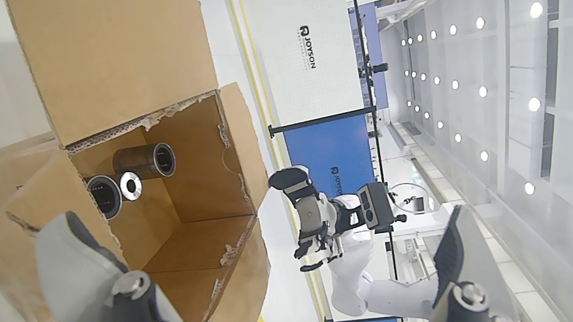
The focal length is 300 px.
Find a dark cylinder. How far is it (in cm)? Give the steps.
Position in the image: (149, 161)
Opposite edges: (142, 146), (146, 178)
Apparent size = √((146 − 142)² + (178 − 146)²) = 32 px
True size ≈ 4.6 cm
Distance = focal length × true size ÷ apparent size = 300 × 4.6 ÷ 32 = 43.1 cm
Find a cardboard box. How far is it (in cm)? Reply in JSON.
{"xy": [116, 51], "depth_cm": 23.7}
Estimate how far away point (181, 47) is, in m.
0.341
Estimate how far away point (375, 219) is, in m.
0.441
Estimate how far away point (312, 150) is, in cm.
327.1
